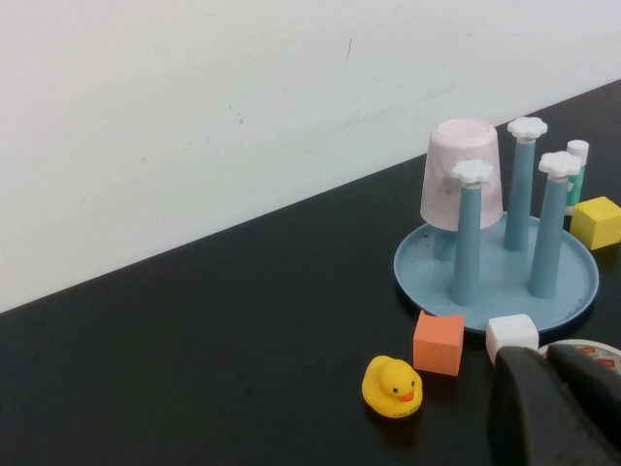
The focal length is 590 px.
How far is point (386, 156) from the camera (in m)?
0.73
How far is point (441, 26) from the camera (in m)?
0.68
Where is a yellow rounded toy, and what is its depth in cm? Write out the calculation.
Pixel: (391, 383)
Opposite edges: (363, 379), (422, 396)
Apparent span = √((422 - 363)² + (396 - 379)²) = 61 px
Real span ≈ 4.5 cm
Depth = focal length × real span / apparent span = 590 × 4.5 / 61 = 43.5 cm
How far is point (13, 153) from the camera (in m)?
0.52
